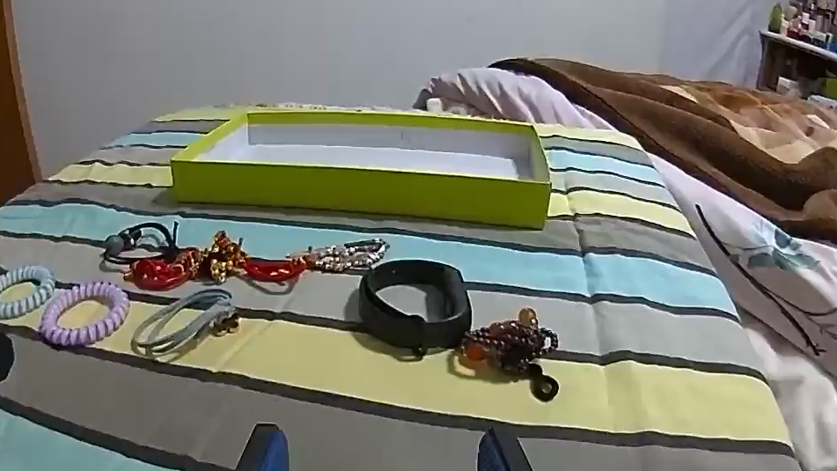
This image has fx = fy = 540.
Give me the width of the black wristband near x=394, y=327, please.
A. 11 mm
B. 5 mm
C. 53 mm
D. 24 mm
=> C
